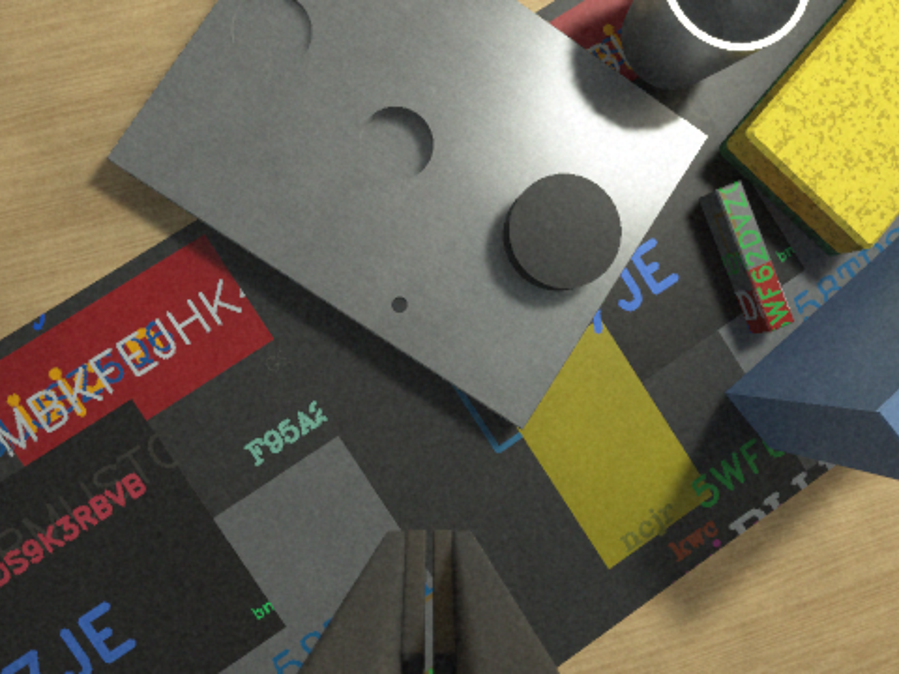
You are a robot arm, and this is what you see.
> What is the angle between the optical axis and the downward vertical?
7 degrees
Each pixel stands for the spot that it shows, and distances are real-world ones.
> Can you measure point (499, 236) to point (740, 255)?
10.2cm
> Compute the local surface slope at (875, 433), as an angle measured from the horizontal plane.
90 degrees
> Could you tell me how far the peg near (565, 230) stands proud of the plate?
1.2cm
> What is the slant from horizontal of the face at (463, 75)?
0 degrees
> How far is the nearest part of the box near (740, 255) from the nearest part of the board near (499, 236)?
1.4cm
